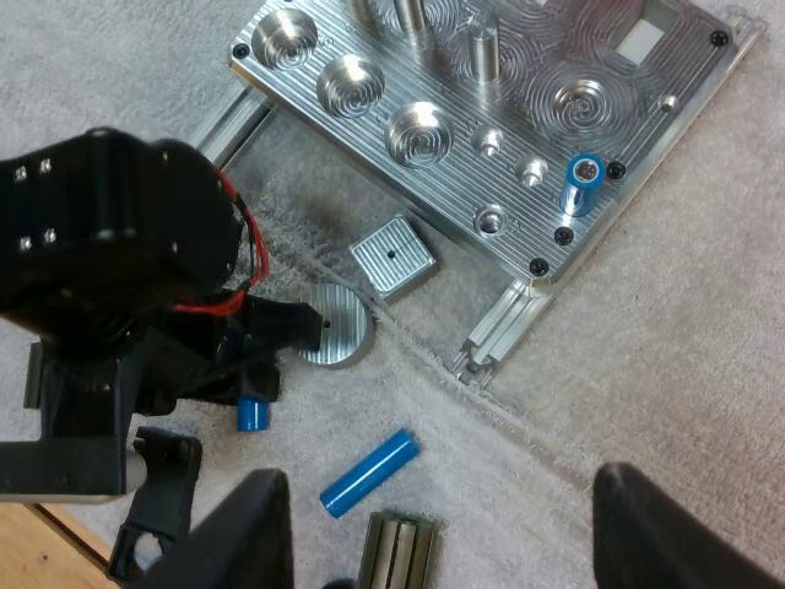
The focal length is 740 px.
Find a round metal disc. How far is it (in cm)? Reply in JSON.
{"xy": [334, 324], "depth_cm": 44.5}
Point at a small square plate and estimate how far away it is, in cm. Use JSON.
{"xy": [393, 257], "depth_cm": 44.8}
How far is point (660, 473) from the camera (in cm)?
43.4
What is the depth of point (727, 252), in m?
0.451
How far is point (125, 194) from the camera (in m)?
0.248
